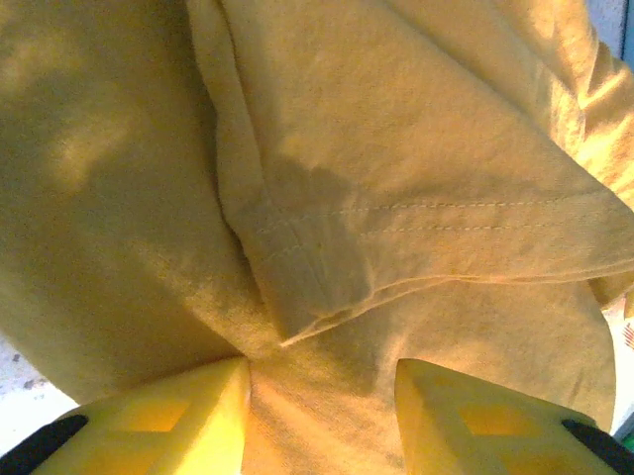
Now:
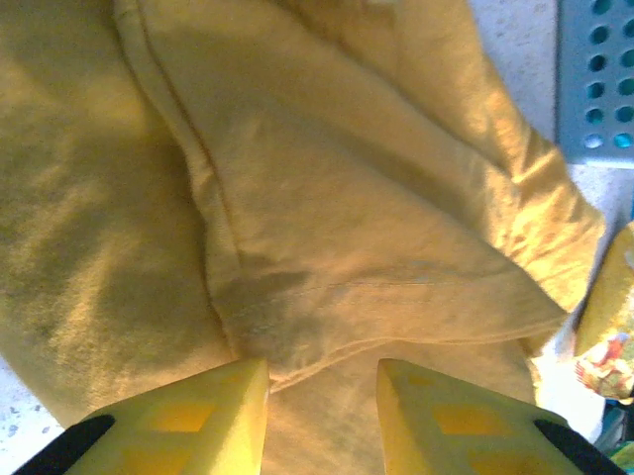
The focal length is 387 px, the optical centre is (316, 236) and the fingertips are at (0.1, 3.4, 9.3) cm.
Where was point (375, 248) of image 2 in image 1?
[433, 157]
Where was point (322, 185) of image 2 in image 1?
[368, 61]
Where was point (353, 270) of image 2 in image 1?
[403, 187]
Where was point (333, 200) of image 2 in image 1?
[381, 84]
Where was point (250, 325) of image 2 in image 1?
[277, 250]
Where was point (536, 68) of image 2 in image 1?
out of view
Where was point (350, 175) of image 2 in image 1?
[404, 49]
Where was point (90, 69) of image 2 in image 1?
out of view
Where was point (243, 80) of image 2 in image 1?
out of view
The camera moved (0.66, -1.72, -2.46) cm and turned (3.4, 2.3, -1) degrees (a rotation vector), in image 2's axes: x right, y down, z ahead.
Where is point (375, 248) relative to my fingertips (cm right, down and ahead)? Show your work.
Match in image 1: (433, 157)
Lens distortion: small
Corrected for the turn = (433, 157) rotated by (-3.4, -2.3, 1) degrees = (416, 183)
Shift in y = 183 - 248 = -65 px
Pixels from centre = 183 - 236 = -53 px
Depth = (focal length * move down - pixels from centre * move ahead) / shift = (387 * (-1.72) - (-53) * (-2.46)) / (-65) = (-665.64 - 130.38) / (-65) = -796.02 / (-65) = 12.2 cm
Right of the camera = (x - centre x) * depth / focal length = (375 - 316) * 12.2 / 387 = 1.9 cm
Down from the camera = (y - centre y) * depth / focal length = (248 - 236) * 12.2 / 387 = 0.4 cm
Offset = (right, down, depth) - fingertips = (1.9, 0.4, 12.2) - (0.1, 3.4, 9.3) = (1.8, -3.0, 2.9) cm
Between the fingers? no
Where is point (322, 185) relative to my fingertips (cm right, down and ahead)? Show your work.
Match in image 1: (368, 61)
Lens distortion: small
Corrected for the turn = (368, 61) rotated by (-3.4, -2.3, 1) degrees = (354, 89)
Shift in y = 89 - 185 = -96 px
Pixels from centre = 89 - 236 = -147 px
Depth = (focal length * move down - pixels from centre * move ahead) / shift = (387 * (-1.72) - (-147) * (-2.46)) / (-96) = (-665.64 - 361.62) / (-96) = -1027.26 / (-96) = 10.7 cm
Right of the camera = (x - centre x) * depth / focal length = (322 - 316) * 10.7 / 387 = 0.2 cm
Down from the camera = (y - centre y) * depth / focal length = (185 - 236) * 10.7 / 387 = -1.4 cm
Offset = (right, down, depth) - fingertips = (0.2, -1.4, 10.7) - (0.1, 3.4, 9.3) = (0.1, -4.8, 1.4) cm
Between the fingers? no
